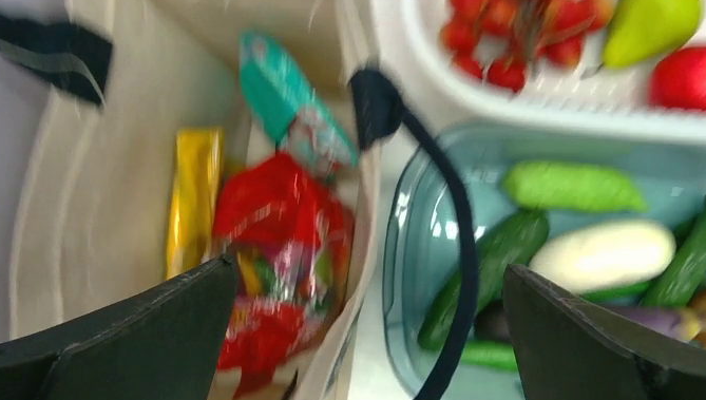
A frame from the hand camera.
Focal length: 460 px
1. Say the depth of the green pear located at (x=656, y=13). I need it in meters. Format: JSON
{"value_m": 0.387}
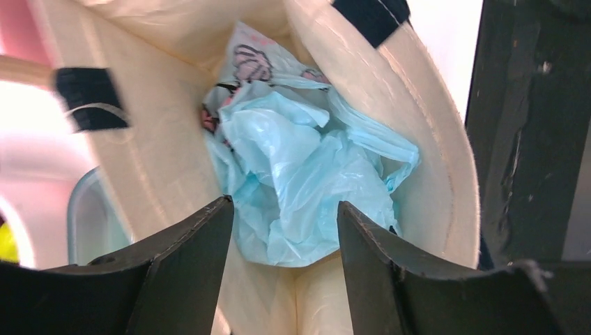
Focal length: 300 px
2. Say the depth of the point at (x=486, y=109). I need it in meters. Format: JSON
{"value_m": 0.365}
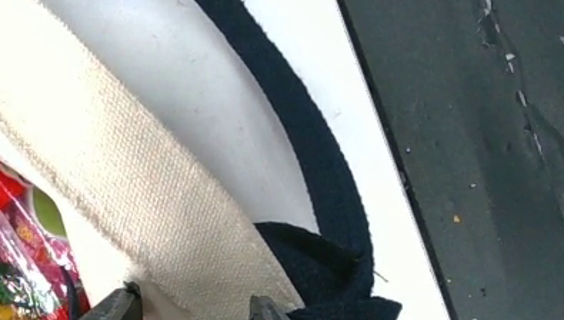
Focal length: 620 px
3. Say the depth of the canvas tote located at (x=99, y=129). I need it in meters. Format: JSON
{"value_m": 0.154}
